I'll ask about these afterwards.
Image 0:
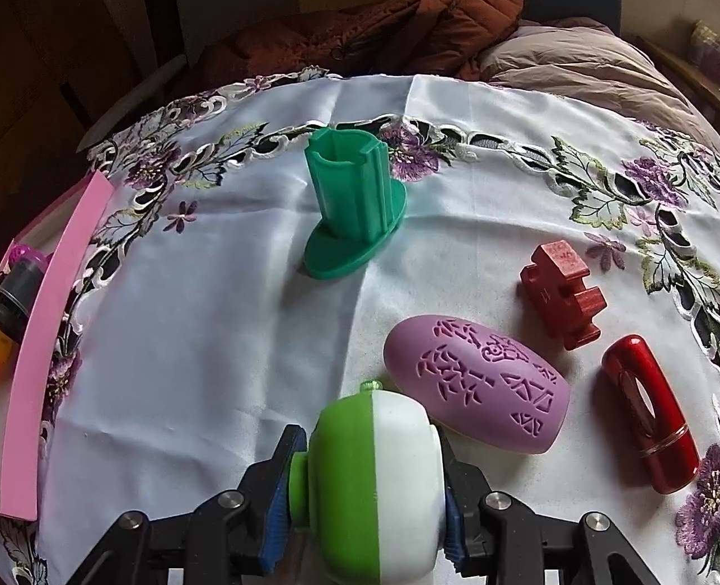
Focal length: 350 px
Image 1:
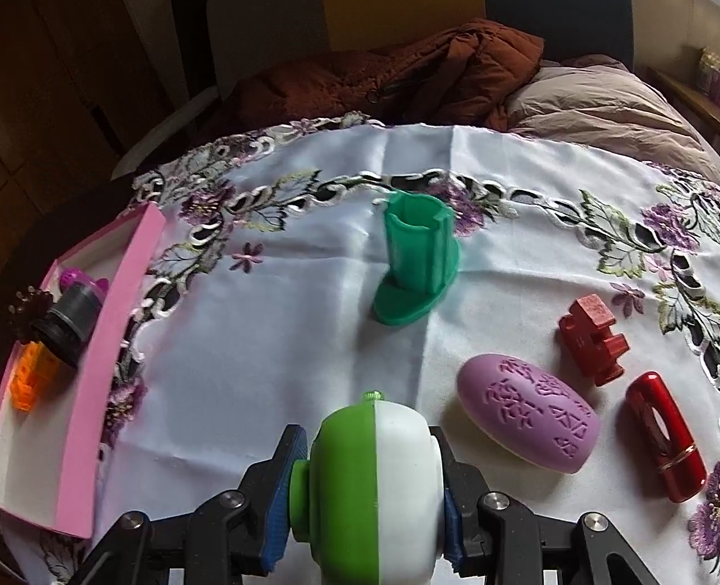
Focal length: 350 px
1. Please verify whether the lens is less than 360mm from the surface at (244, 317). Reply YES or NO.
YES
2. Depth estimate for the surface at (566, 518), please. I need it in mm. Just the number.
111
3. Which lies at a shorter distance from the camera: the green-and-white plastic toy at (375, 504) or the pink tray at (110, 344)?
green-and-white plastic toy
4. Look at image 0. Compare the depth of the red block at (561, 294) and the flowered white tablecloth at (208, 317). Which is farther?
flowered white tablecloth
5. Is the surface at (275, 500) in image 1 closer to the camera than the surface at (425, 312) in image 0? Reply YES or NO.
YES
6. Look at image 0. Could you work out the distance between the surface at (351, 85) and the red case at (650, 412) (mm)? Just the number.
339
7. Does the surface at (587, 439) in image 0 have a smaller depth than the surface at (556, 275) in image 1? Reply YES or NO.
YES
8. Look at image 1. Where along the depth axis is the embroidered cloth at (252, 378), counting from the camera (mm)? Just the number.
183
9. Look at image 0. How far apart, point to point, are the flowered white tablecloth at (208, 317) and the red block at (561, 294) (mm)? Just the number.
167
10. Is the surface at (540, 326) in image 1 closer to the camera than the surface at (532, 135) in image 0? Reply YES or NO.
YES
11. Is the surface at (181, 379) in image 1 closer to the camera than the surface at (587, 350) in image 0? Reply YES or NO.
NO
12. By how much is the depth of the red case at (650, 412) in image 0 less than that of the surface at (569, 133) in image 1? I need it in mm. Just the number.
277
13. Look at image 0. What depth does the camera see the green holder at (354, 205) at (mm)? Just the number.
152
